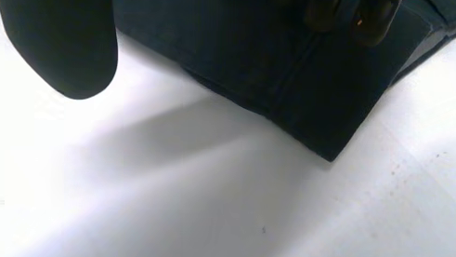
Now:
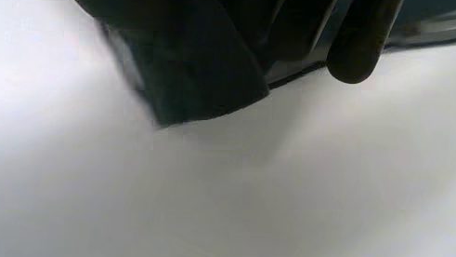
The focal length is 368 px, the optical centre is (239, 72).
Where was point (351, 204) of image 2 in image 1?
out of view
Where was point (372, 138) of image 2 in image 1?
[405, 246]
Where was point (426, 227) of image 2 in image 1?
out of view
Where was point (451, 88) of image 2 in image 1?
out of view
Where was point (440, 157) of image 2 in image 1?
out of view
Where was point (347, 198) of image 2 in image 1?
out of view
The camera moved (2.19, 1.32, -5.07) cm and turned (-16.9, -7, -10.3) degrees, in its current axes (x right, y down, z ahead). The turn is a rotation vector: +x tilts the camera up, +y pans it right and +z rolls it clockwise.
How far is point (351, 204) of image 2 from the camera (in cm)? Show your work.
Match in image 1: out of view, so can't triangulate
Depth ≈ 36.0 cm
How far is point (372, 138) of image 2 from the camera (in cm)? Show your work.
Match in image 1: (405, 246)
Lens distortion: small
Corrected for the turn = (405, 246) rotated by (16.9, 7, 10.3) degrees = (418, 161)
Shift in x = 418 - 372 = 46 px
Pixels from centre = 418 - 239 = 179 px
Depth = (focal length · move right - pixels from centre · move ahead) / shift = (368 · 2.19 - 179 · (-5.07)) / 46 = (805.92 - (-907.53)) / 46 = 1713.45 / 46 = 37.2 cm
